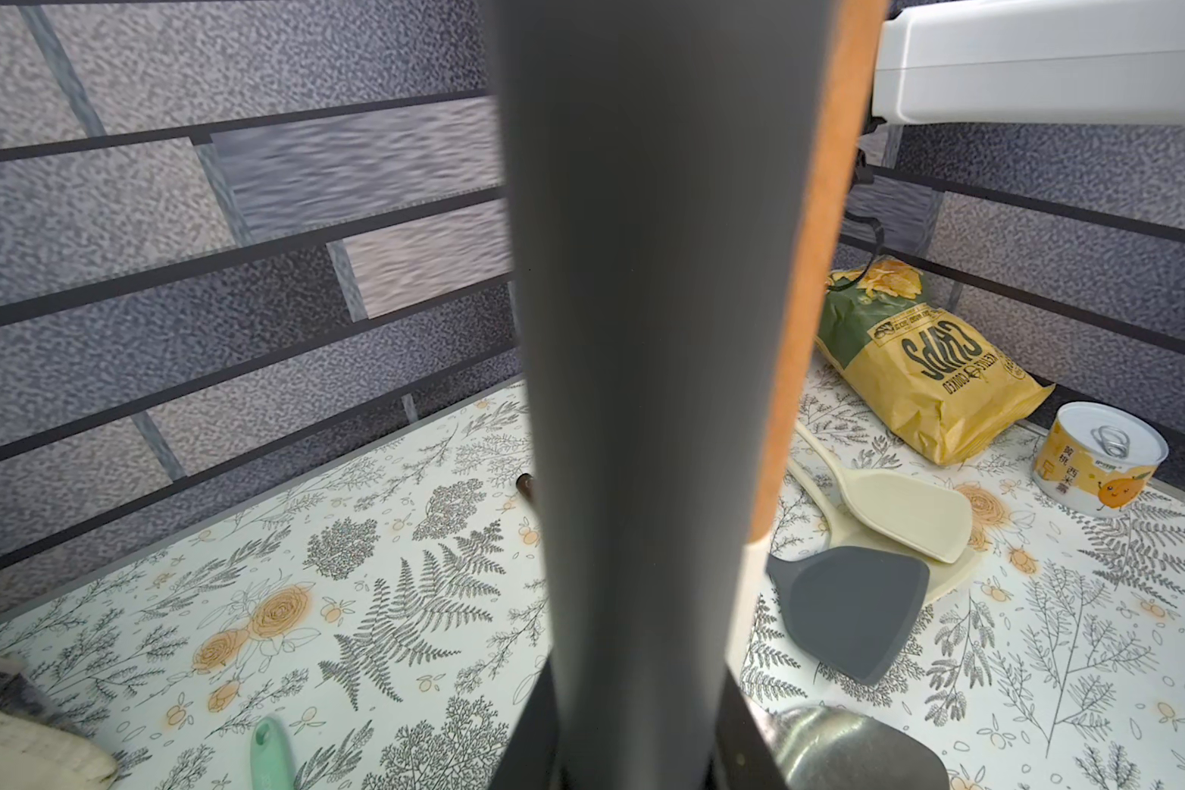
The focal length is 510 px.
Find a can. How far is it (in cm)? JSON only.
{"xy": [1100, 452], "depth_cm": 42.6}
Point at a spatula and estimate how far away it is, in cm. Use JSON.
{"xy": [918, 512], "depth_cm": 45.5}
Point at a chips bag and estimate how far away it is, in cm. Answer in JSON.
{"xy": [939, 384], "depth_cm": 51.9}
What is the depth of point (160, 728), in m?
0.332
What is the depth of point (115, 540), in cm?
45.6
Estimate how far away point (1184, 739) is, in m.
0.312
